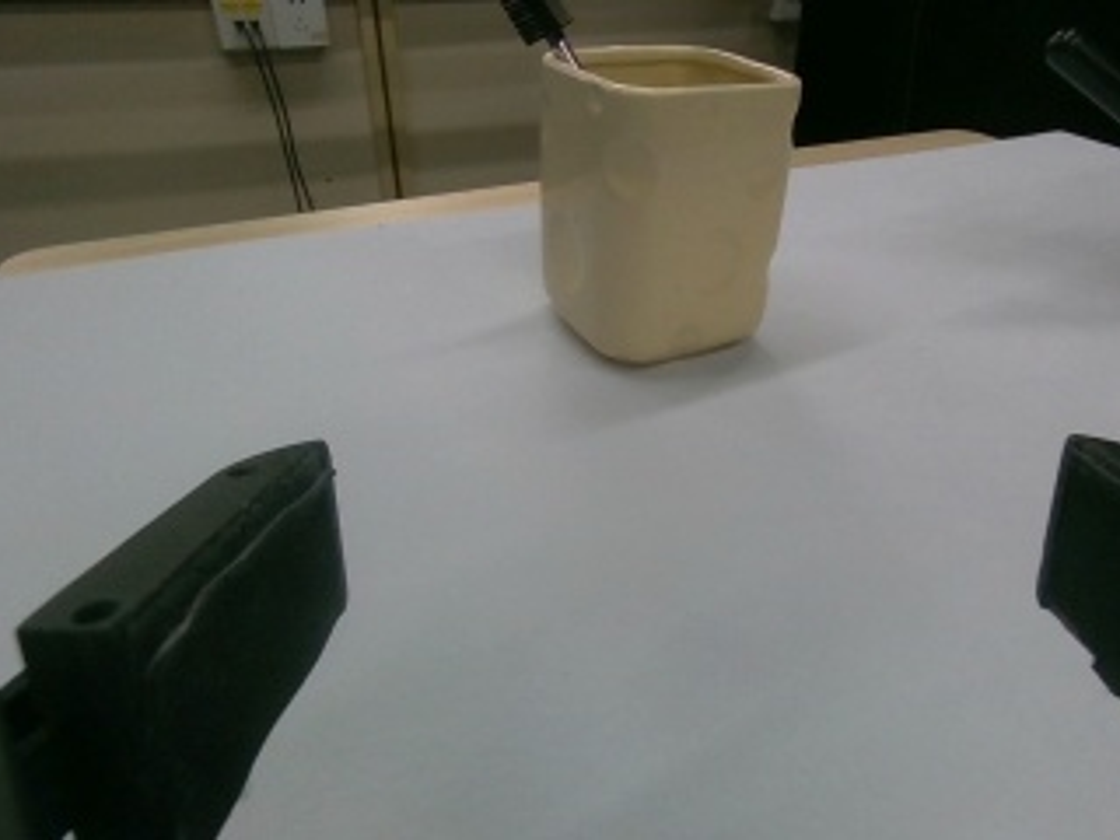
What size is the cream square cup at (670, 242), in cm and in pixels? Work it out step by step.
True size ≈ 13.4 cm
Edges: (670, 47), (670, 358)
Size in the image = 358 − 47 = 311 px
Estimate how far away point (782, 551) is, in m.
0.23
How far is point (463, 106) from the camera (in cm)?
147.4
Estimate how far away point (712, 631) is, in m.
0.20
